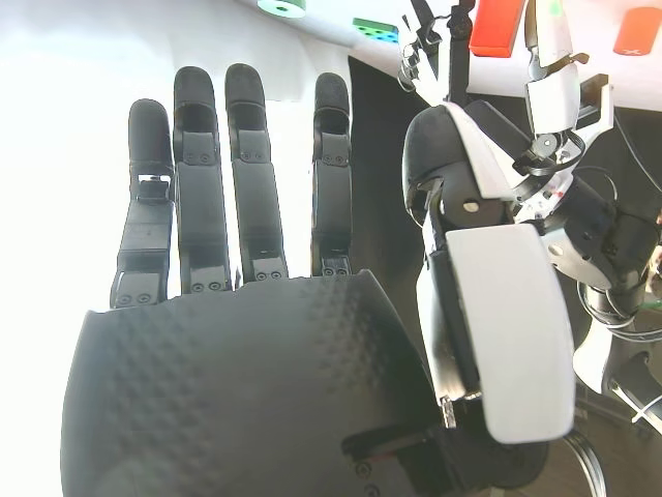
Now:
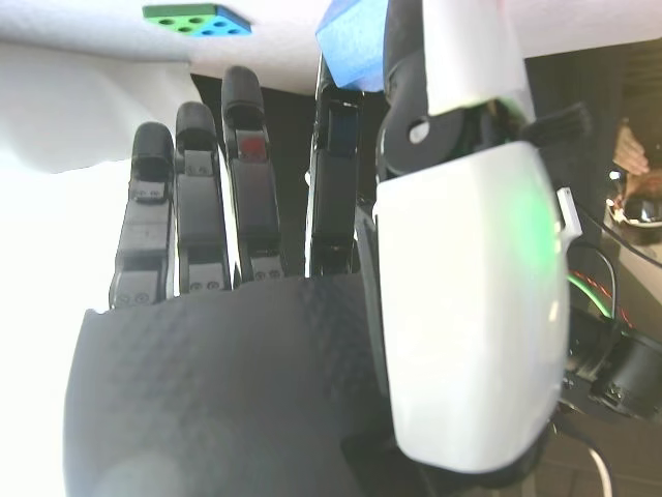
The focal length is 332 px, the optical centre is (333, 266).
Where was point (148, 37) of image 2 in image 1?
[340, 29]
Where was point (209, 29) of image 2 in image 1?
[382, 37]
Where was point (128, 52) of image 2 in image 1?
[317, 31]
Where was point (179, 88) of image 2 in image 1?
[340, 64]
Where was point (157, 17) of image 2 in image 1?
[359, 25]
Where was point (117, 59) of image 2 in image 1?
[308, 34]
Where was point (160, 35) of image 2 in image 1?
[349, 30]
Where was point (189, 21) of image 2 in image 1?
[375, 31]
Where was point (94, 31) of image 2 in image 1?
[309, 15]
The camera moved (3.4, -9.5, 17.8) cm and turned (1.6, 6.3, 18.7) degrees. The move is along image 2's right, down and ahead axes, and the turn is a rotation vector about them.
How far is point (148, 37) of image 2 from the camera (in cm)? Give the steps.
In image 1: (340, 29)
Lens distortion: too large to triangulate
Depth ~ 35.4 cm
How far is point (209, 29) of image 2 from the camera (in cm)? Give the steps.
In image 1: (382, 37)
Lens distortion: too large to triangulate
Depth ~ 32.5 cm
